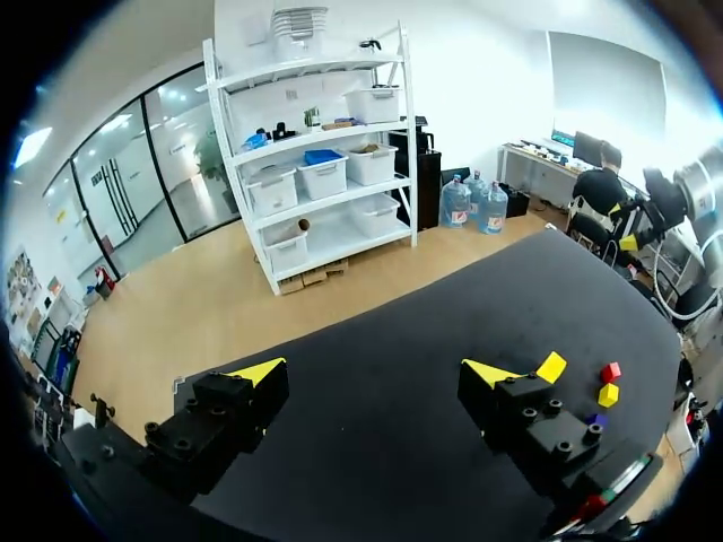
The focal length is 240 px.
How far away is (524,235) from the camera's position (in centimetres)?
179.4

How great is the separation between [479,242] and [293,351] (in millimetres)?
1785

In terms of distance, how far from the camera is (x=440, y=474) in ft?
0.730

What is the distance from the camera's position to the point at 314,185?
4.167 ft

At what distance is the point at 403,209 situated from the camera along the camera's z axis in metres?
1.790

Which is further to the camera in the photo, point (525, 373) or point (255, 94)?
point (255, 94)

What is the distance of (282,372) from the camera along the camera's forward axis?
10.6 centimetres

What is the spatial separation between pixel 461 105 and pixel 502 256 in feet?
6.392

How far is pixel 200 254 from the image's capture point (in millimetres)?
2044

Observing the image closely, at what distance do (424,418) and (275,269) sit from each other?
140.0 cm

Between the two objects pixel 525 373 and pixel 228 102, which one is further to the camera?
pixel 228 102

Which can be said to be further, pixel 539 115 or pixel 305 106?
pixel 539 115

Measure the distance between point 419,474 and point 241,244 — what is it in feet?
7.820

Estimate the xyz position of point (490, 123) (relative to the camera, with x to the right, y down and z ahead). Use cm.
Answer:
(121.5, -156.6, 185.2)

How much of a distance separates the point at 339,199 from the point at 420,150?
0.809 m

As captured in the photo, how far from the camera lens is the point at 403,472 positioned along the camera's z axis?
0.233m

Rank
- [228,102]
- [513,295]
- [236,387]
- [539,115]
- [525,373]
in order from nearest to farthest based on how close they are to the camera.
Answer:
[236,387], [525,373], [513,295], [228,102], [539,115]

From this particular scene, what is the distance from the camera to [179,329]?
4.225ft

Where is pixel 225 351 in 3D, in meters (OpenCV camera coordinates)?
(-0.880, 0.453, 1.177)

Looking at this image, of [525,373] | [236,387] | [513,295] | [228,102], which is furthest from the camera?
[228,102]

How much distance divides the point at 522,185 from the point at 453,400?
9.859 feet

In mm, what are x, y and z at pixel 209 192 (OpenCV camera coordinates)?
(-1911, -981, 2191)

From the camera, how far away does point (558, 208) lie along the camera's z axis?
83.00 inches
